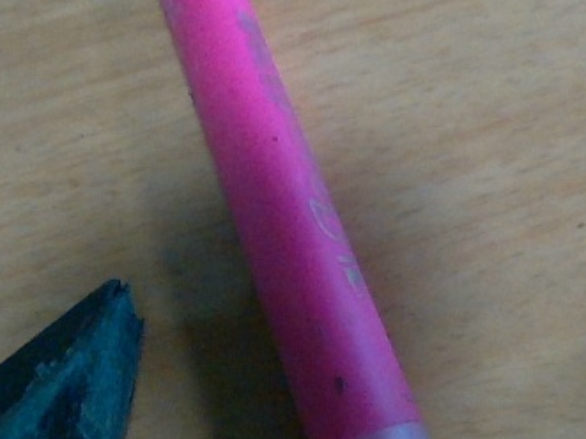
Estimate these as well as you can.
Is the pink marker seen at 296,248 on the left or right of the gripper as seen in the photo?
Left.
